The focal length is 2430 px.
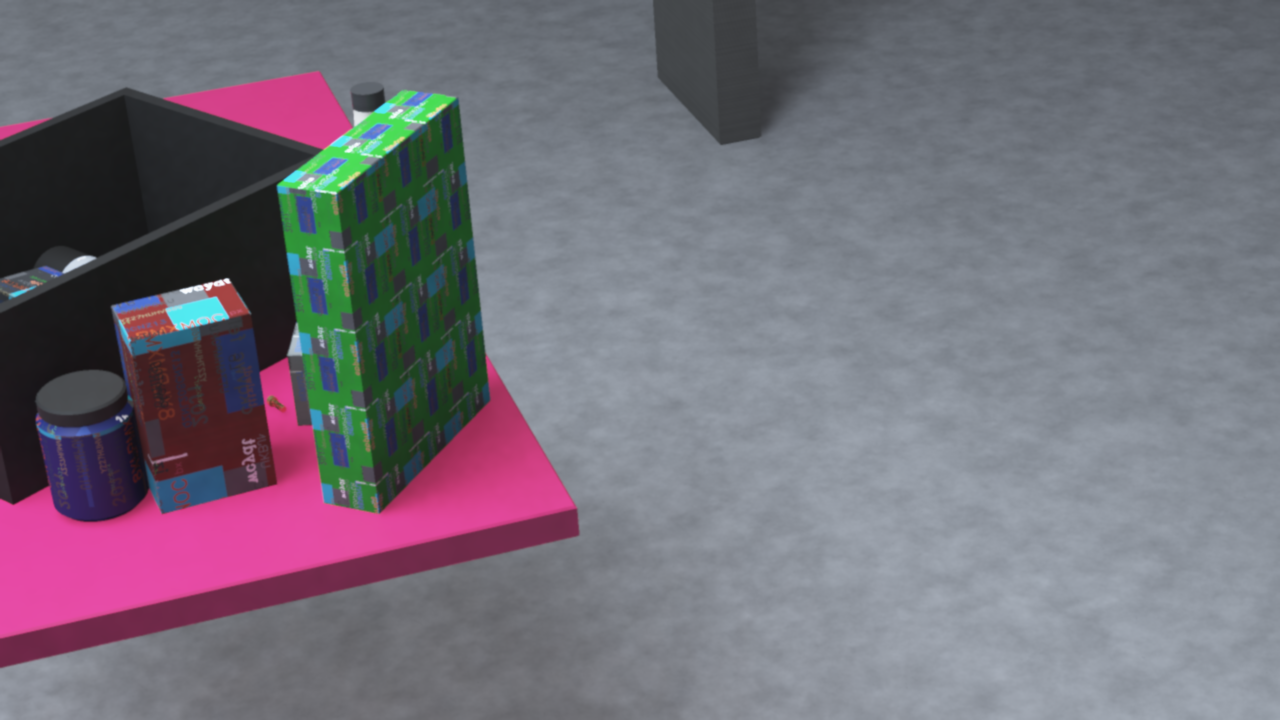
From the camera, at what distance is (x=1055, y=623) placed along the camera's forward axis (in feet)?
10.89

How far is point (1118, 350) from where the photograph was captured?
156.77 inches

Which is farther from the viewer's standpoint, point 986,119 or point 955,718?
point 986,119

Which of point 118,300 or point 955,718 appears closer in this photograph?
point 118,300

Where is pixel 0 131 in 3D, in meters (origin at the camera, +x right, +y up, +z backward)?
(-0.725, 0.259, -2.755)

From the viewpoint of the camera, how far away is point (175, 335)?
76.21 inches

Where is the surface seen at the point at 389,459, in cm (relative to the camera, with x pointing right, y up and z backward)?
(-20.4, -8.1, -198.0)

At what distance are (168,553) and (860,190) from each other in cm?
280.1

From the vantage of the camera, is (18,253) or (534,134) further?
(534,134)

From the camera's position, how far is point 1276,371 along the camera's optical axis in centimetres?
388.8

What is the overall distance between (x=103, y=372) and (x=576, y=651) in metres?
1.43

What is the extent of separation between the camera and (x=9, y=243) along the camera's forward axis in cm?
231.0

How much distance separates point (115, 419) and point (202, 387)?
0.246 feet

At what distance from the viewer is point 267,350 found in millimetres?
2208

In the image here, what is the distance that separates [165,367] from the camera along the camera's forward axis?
6.379 feet

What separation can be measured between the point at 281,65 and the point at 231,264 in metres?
3.29

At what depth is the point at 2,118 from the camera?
204.10 inches

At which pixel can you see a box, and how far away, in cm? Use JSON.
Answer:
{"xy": [386, 297], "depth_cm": 193.6}
